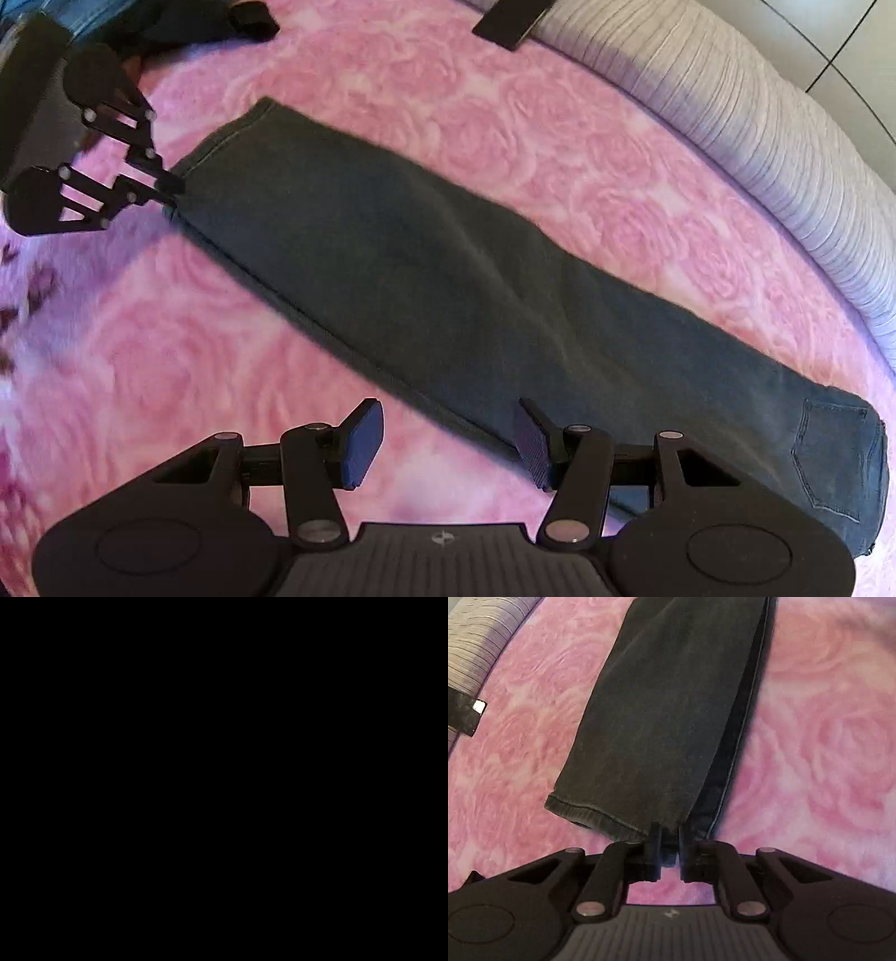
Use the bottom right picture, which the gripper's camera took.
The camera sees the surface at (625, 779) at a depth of 7.9 in.
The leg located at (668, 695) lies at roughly 8.2 in from the camera.
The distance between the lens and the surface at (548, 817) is 9.8 in.
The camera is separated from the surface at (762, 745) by 7.3 in.
